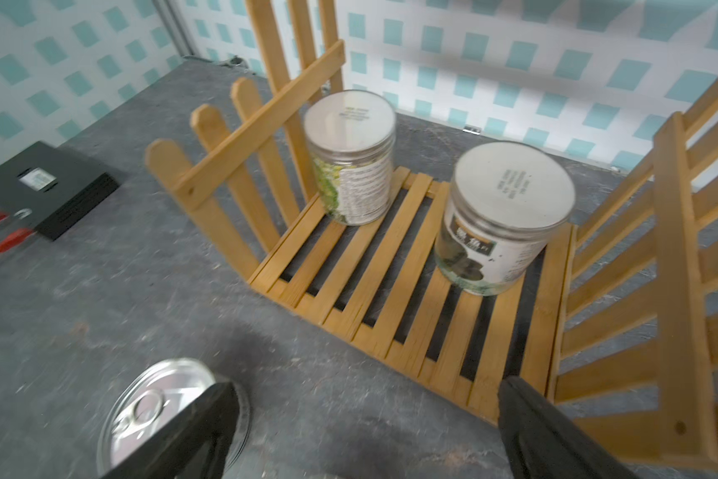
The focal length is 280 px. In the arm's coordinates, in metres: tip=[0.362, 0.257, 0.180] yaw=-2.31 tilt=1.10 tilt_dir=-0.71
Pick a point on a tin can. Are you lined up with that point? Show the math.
Tin can: at (351, 119)
Spot straight below the gripper: (375, 441)
Offset right in the image ≈ -0.018 m
Offset up in the image ≈ 0.222 m
Image right, in the arm's axes = (cos(yaw), sin(yaw)) = (cos(-2.31), sin(-2.31)) = (-0.674, -0.739)
Image up, in the arm's axes = (-sin(yaw), cos(yaw)) = (0.739, -0.674)
Move = offset right × image right + offset up × image up = -0.018 × (-0.674, -0.739) + 0.222 × (0.739, -0.674) = (0.176, -0.136) m
New position = tip + move = (0.362, 0.257) + (0.176, -0.136) = (0.538, 0.121) m
Distance to move = √(0.176² + (-0.136)²) = 0.222 m
Lined up (within 0.02 m)? 0.222 ≥ 0.02, so no
